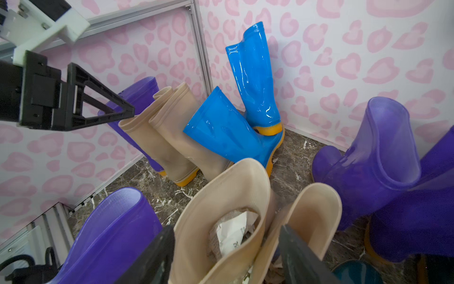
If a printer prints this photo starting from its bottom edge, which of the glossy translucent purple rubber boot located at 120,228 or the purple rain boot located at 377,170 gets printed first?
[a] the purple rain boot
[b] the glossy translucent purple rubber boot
[b] the glossy translucent purple rubber boot
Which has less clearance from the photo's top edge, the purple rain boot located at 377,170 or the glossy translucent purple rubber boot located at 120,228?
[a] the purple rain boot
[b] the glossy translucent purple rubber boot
[a] the purple rain boot
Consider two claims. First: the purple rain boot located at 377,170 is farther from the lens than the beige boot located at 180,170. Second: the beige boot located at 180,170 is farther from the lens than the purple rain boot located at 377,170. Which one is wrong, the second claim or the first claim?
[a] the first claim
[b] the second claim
[a] the first claim
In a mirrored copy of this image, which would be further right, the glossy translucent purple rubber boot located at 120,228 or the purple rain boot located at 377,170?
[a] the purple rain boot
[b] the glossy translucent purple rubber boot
[b] the glossy translucent purple rubber boot
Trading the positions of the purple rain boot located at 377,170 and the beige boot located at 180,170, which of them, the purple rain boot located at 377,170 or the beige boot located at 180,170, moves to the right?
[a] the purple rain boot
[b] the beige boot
[b] the beige boot
